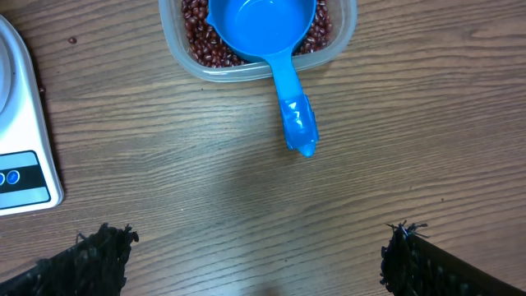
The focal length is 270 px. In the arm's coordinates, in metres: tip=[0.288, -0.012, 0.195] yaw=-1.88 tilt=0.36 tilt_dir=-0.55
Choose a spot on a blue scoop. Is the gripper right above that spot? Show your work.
Blue scoop: at (261, 25)
Going straight down, the gripper lands at: (245, 164)
Error right in the picture ≈ 0.014 m
Error up in the picture ≈ 0.139 m
Picture right, in the arm's axes = (cos(yaw), sin(yaw)) = (cos(-1.88), sin(-1.88)) = (-0.304, -0.953)
Picture up, in the arm's axes = (-sin(yaw), cos(yaw)) = (0.953, -0.304)
Move = error right × picture right + error up × picture up = 0.014 × (-0.304, -0.953) + 0.139 × (0.953, -0.304) = (0.128, -0.056) m
New position = tip + move = (0.288, -0.012) + (0.128, -0.056) = (0.416, -0.068) m
Length of the move = √(0.128² + (-0.056)²) = 0.140 m
Lined up (within 0.02 m)? 0.140 ≥ 0.02, so no
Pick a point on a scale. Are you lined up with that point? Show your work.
Scale: at (31, 192)
Going straight down, the gripper lands at: (245, 164)
Error right in the picture ≈ -0.217 m
Error up in the picture ≈ -0.026 m
Picture right, in the arm's axes = (cos(yaw), sin(yaw)) = (cos(-1.88), sin(-1.88)) = (-0.304, -0.953)
Picture up, in the arm's axes = (-sin(yaw), cos(yaw)) = (0.953, -0.304)
Move = error right × picture right + error up × picture up = -0.217 × (-0.304, -0.953) + (-0.026) × (0.953, -0.304) = (0.041, 0.215) m
New position = tip + move = (0.288, -0.012) + (0.041, 0.215) = (0.329, 0.203) m
Length of the move = √(0.041² + 0.215²) = 0.219 m
Lined up (within 0.02 m)? 0.219 ≥ 0.02, so no
